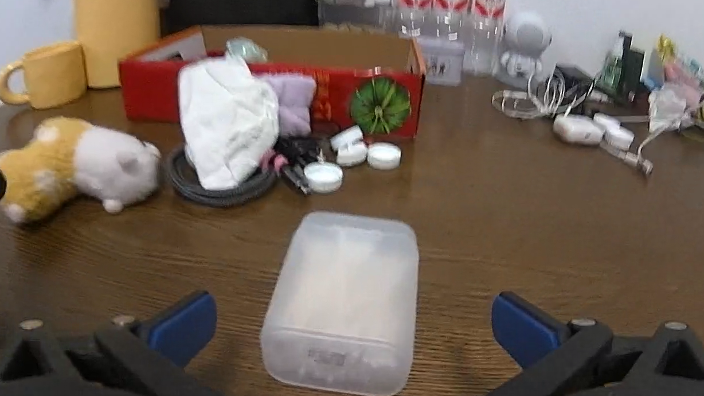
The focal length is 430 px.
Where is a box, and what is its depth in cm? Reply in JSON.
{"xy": [340, 319], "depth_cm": 17.1}
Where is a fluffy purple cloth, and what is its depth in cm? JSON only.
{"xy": [295, 91], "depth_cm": 36.3}
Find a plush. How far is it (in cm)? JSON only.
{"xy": [69, 159], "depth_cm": 26.8}
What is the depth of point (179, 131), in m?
0.41
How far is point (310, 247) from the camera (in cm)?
20.7
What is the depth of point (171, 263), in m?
0.24
